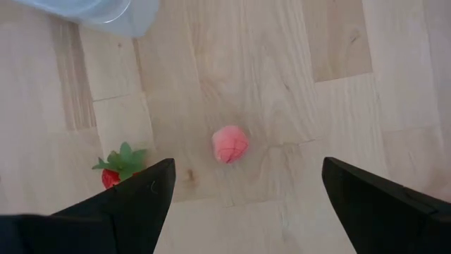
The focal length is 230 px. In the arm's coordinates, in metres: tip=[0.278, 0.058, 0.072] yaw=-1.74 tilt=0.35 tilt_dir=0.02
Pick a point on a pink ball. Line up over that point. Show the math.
Pink ball: pixel (230, 144)
Spot straight below the gripper: (246, 151)
Error right in the image ~ -0.011 m
Error up in the image ~ 0.005 m
Image right, in the arm's axes = (cos(yaw), sin(yaw)) = (cos(-1.74), sin(-1.74)) = (-0.168, -0.986)
Image up, in the arm's axes = (-sin(yaw), cos(yaw)) = (0.986, -0.168)
Move = error right * image right + error up * image up = -0.011 * (-0.168, -0.986) + 0.005 * (0.986, -0.168) = (0.007, 0.010) m
New position = tip + move = (0.278, 0.058) + (0.007, 0.010) = (0.285, 0.068) m
Distance to move = sqrt(0.007**2 + 0.010**2) = 0.012 m
Lined up before the move (within 0.02 m)? 0.012 < 0.02, so yes
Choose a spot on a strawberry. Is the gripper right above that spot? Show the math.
Strawberry: pixel (118, 168)
Spot straight below the gripper: (246, 151)
Error right in the image ~ -0.095 m
Error up in the image ~ -0.013 m
Image right, in the arm's axes = (cos(yaw), sin(yaw)) = (cos(-1.74), sin(-1.74)) = (-0.168, -0.986)
Image up, in the arm's axes = (-sin(yaw), cos(yaw)) = (0.986, -0.168)
Move = error right * image right + error up * image up = -0.095 * (-0.168, -0.986) + (-0.013) * (0.986, -0.168) = (0.003, 0.096) m
New position = tip + move = (0.278, 0.058) + (0.003, 0.096) = (0.281, 0.154) m
Distance to move = sqrt(0.003**2 + 0.096**2) = 0.096 m
Lined up (within 0.02 m)? 0.096 >= 0.02, so no
